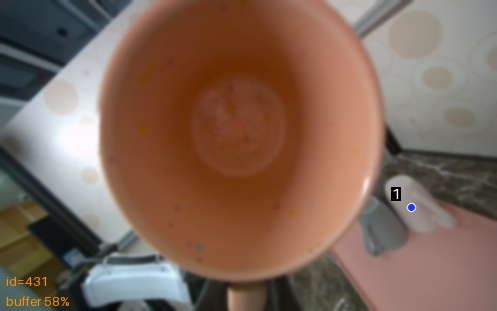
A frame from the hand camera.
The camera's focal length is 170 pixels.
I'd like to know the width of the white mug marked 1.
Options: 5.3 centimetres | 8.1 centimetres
8.1 centimetres
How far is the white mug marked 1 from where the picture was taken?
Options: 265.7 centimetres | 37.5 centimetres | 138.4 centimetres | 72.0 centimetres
37.5 centimetres
